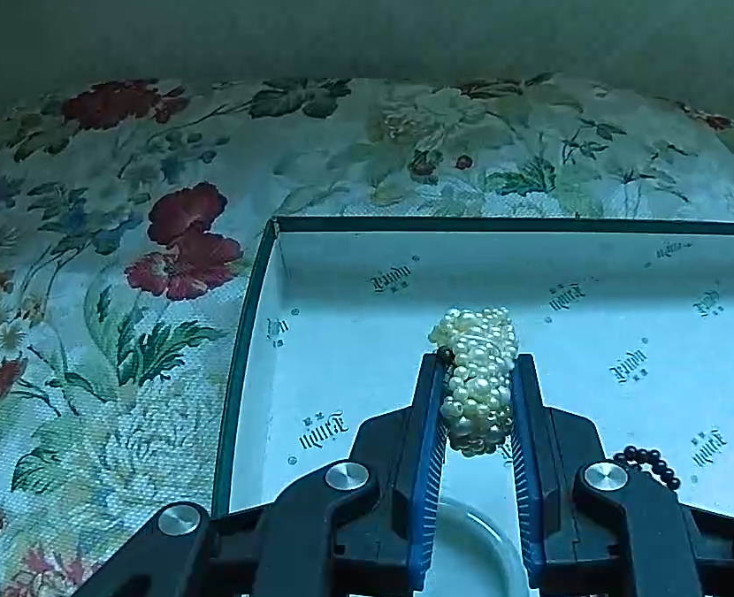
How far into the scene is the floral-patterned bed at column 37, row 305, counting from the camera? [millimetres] 240 millimetres
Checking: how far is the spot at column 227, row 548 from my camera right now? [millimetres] 73 millimetres
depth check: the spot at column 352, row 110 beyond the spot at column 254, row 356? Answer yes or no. yes
